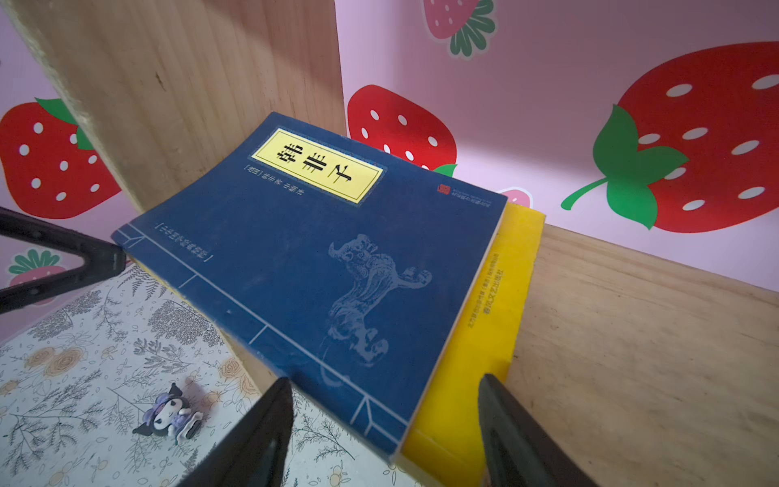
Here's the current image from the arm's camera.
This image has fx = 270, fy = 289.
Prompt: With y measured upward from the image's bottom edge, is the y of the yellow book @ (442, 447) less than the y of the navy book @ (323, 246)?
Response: yes

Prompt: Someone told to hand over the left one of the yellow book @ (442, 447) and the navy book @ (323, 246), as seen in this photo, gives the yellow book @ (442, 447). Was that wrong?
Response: yes

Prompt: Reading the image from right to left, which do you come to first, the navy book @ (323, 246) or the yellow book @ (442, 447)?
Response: the yellow book

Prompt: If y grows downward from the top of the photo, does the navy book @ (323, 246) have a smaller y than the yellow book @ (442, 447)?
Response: yes

